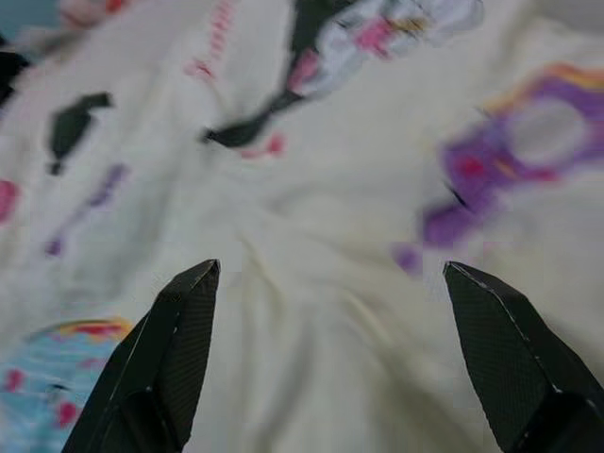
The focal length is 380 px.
Tell which is farther away: the surface at (523, 346) or the surface at (248, 309).
The surface at (248, 309)
What is the distance between the camera and the surface at (70, 143)?
19.1 inches
Work out how far the surface at (241, 274) is from the camera's viewpoint.
9.4 inches
